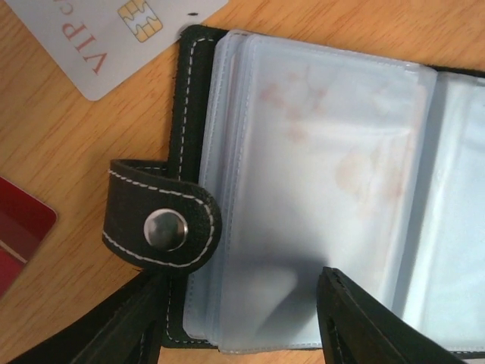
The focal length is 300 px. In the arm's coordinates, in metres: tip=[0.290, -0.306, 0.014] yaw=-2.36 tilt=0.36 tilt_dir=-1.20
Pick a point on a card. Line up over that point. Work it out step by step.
Card: pixel (100, 42)
Spot straight below the gripper: (242, 284)
Gap right in the picture ~ -0.041 m
Gap up in the picture ~ 0.075 m
Picture right, in the arm's axes = (cos(yaw), sin(yaw)) = (cos(-2.36), sin(-2.36)) = (-0.710, -0.704)
Picture up, in the arm's axes = (-sin(yaw), cos(yaw)) = (0.704, -0.710)
Move = gap right * picture right + gap up * picture up = -0.041 * (-0.710, -0.704) + 0.075 * (0.704, -0.710) = (0.082, -0.024) m
Target = tip + move = (0.290, -0.306) + (0.082, -0.024) = (0.372, -0.330) m
Distance to move = sqrt(0.082**2 + (-0.024)**2) = 0.085 m
Already lined up (within 0.02 m)? 0.085 >= 0.02, so no
